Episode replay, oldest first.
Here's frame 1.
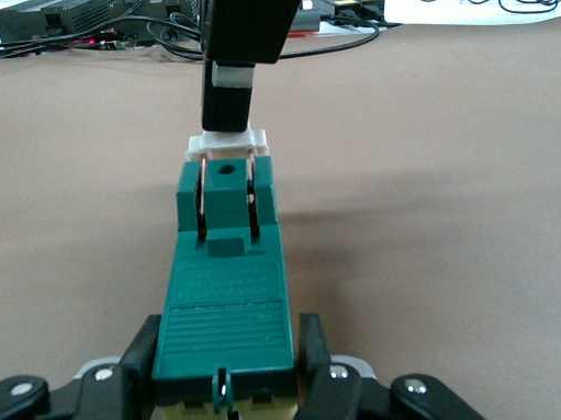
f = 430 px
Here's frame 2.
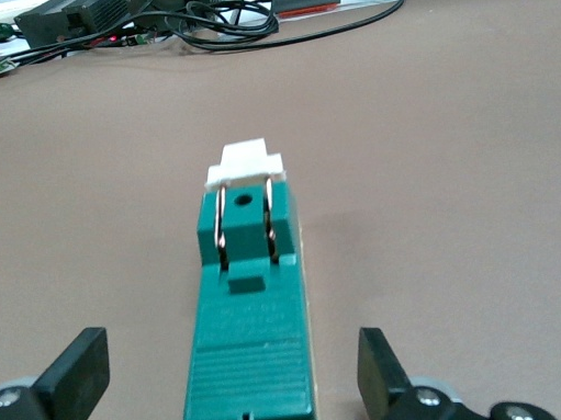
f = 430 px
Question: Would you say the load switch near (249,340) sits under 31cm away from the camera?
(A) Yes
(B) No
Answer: (A) Yes

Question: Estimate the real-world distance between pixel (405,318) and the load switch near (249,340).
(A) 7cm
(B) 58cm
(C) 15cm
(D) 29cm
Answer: (A) 7cm

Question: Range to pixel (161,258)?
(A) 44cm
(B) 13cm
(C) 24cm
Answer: (C) 24cm

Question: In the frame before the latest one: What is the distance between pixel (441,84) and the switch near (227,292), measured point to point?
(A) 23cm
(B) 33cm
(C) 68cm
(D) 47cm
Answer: (B) 33cm

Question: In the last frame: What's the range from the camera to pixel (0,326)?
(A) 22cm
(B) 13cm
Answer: (A) 22cm

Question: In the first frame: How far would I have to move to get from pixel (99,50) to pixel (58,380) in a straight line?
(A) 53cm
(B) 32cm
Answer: (A) 53cm

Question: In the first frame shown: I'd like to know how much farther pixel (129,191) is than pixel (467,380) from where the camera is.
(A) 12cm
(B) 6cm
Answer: (A) 12cm

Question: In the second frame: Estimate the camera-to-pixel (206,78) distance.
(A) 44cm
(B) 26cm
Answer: (A) 44cm

